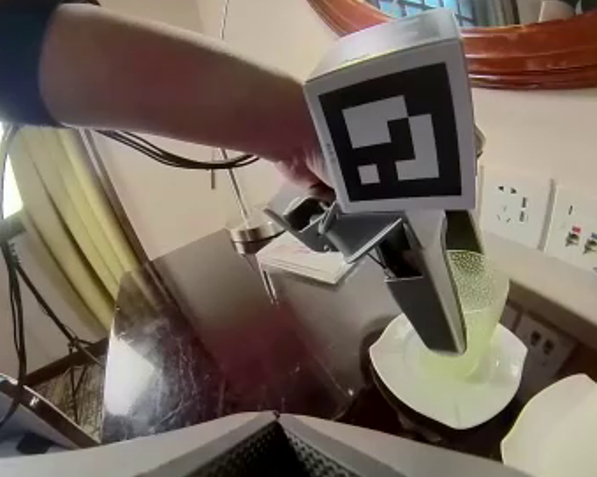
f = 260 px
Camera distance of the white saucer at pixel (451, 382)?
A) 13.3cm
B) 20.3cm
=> B)
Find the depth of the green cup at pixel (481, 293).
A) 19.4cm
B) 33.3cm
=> A)
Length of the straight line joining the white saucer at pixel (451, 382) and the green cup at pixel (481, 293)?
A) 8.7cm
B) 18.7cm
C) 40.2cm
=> A)
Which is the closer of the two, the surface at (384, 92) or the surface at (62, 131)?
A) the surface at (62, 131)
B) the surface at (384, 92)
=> B)
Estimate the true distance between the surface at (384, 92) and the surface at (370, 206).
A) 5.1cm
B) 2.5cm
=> A)
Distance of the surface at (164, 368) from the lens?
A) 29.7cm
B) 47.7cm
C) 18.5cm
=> A)
